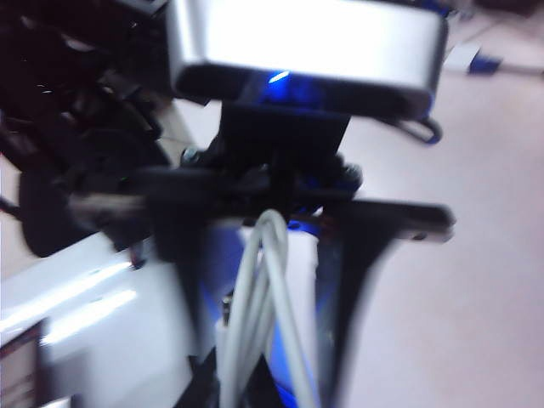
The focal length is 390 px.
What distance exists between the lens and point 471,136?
52.9 centimetres

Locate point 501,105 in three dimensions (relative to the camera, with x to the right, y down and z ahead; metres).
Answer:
(0.315, -0.136, 0.545)

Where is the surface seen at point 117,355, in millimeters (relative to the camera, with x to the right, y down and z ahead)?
(-195, 188, 477)

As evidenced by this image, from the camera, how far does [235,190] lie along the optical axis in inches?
6.07

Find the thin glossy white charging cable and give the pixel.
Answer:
(259, 315)

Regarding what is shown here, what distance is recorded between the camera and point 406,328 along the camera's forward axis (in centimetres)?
40.1

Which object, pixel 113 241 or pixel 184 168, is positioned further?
pixel 113 241

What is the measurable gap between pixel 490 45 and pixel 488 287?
0.43 meters

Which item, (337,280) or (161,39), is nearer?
(337,280)

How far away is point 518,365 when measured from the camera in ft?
1.16

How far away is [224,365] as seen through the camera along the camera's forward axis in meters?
0.09

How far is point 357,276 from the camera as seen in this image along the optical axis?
0.14 meters

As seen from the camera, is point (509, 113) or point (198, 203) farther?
point (509, 113)

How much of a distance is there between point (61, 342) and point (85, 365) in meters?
0.06

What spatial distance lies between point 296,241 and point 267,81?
41.5 cm

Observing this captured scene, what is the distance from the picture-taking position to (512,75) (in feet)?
1.89

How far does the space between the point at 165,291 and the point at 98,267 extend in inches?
5.26

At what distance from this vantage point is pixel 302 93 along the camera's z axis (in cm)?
10.4
